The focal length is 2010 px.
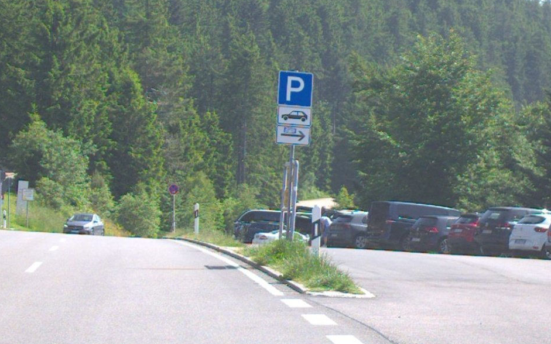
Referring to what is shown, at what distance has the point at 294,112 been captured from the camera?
34.2m

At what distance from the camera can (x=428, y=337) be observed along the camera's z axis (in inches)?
740

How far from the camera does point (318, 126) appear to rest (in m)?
34.6

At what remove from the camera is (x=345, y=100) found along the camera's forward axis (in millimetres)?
34248

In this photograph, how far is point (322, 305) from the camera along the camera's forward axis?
23182 mm

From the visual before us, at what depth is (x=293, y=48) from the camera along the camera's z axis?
3456 centimetres

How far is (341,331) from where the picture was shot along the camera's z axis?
63.2ft

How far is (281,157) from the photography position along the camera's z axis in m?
34.4

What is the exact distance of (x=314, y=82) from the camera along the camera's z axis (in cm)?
3457
